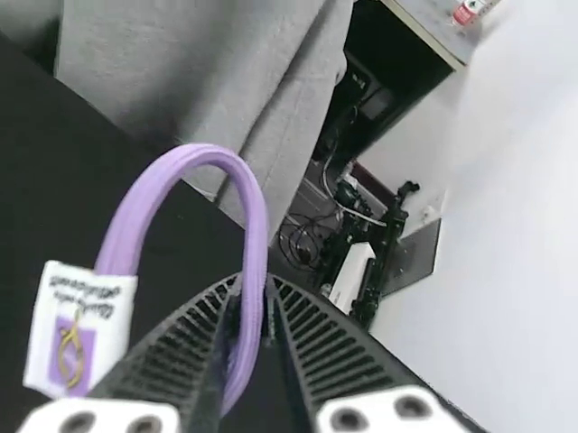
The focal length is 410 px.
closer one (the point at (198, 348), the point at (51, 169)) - The point at (198, 348).
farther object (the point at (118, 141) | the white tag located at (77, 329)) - The point at (118, 141).
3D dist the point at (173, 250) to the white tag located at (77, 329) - 302 mm.
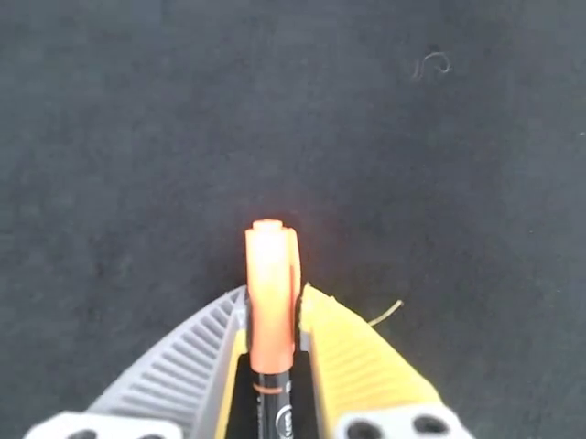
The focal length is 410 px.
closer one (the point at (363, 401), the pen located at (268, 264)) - The point at (363, 401).
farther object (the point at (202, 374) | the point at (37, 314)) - The point at (37, 314).
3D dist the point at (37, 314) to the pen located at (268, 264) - 77 mm.
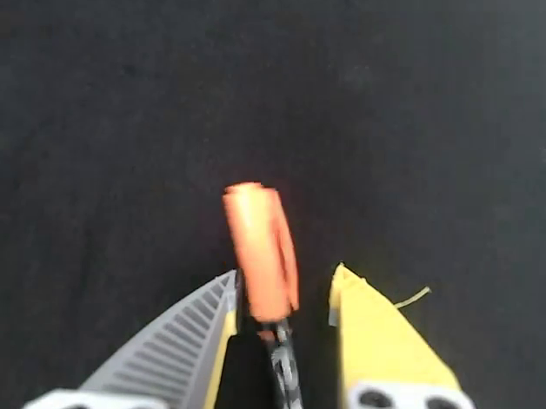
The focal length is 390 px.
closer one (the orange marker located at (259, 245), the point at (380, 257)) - The orange marker located at (259, 245).
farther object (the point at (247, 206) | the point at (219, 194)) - The point at (219, 194).
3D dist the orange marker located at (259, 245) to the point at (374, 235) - 88 mm.
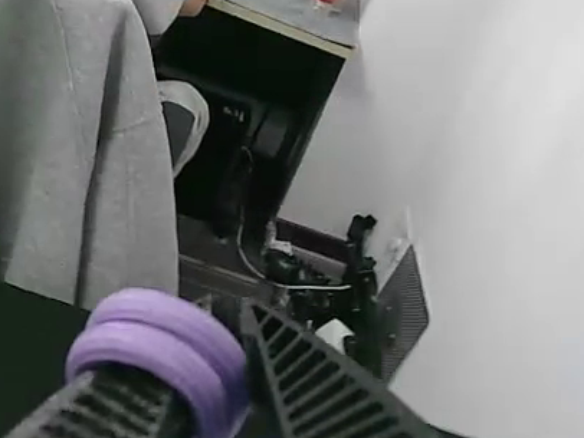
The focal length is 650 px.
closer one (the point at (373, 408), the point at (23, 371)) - The point at (373, 408).
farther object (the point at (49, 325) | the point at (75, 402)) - The point at (49, 325).
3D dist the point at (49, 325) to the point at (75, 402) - 483 mm.
